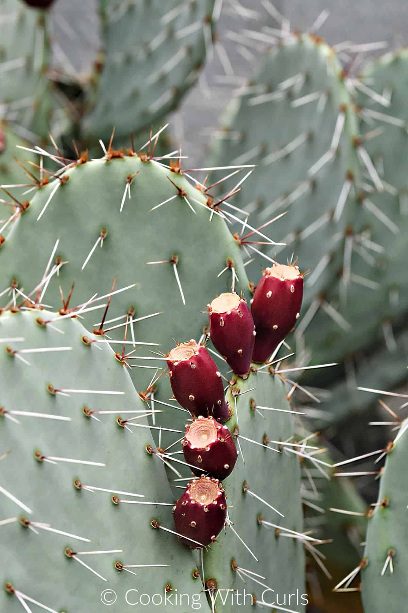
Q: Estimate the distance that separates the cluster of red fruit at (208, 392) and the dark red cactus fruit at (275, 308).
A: Approximately 3.1 inches.
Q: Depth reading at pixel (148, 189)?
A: Approximately 28.1 inches.
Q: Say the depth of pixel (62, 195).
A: Approximately 28.3 inches.
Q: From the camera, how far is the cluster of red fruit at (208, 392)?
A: Approximately 24.7 inches.
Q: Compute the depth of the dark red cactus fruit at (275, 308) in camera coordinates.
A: Approximately 26.2 inches.
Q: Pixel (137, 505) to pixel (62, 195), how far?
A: Approximately 8.9 inches.
